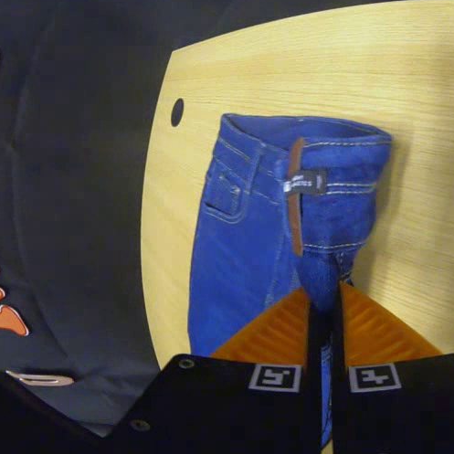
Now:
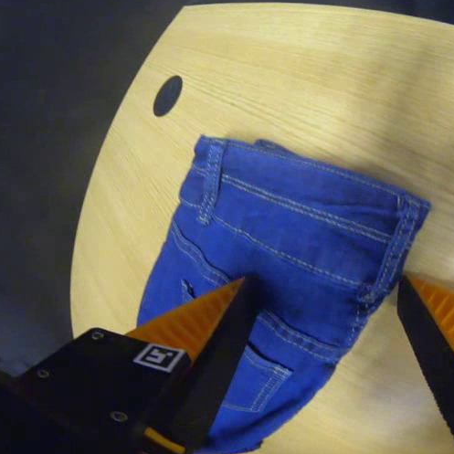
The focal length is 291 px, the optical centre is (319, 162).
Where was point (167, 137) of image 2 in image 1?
[186, 137]
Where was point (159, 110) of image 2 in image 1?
[174, 122]
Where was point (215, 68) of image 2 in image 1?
[207, 85]
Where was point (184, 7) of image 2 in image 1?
[173, 52]
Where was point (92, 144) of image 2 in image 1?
[138, 162]
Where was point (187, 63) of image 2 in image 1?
[185, 89]
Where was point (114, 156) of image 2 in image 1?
[155, 164]
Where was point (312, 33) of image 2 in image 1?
[241, 49]
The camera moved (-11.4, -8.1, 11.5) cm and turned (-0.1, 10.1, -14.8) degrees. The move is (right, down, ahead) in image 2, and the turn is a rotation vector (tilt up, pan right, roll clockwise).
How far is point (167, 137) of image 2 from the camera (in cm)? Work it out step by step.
In image 1: (186, 137)
Lens distortion: too large to triangulate
Depth by eye ≈ 27.8 cm
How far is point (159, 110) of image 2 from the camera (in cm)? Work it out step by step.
In image 1: (174, 122)
Lens distortion: too large to triangulate
Depth by eye ≈ 30.3 cm
